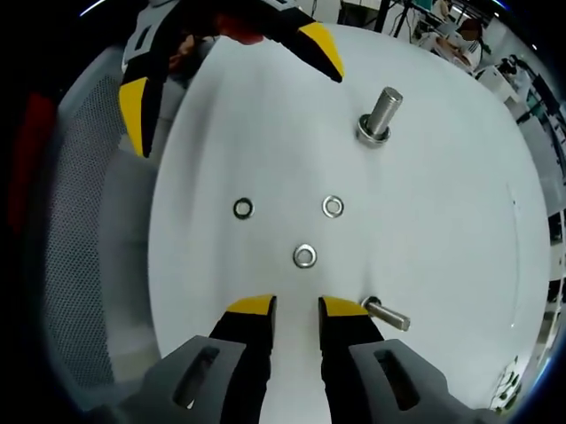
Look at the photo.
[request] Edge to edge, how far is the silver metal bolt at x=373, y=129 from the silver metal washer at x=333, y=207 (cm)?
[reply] 6.4
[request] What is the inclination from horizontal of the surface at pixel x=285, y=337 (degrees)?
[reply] 0
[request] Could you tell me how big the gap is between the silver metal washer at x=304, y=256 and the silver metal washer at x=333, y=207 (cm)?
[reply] 3.0
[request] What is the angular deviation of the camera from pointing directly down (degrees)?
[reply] 15
